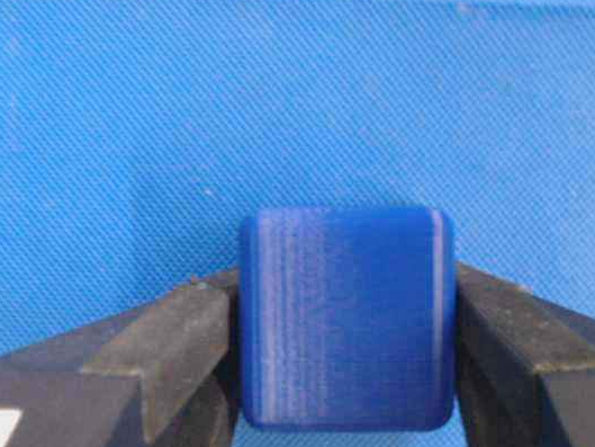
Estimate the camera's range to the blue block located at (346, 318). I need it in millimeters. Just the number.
129

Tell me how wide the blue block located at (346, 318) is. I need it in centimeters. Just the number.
3.9

